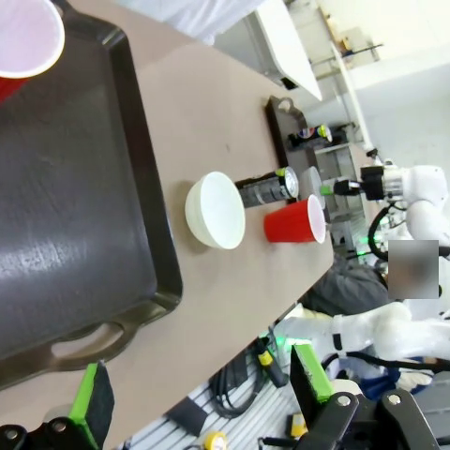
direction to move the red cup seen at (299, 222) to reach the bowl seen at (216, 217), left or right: left
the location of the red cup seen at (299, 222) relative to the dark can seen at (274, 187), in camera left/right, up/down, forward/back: 2.6 inches right, 2.2 inches down and 2.5 inches forward
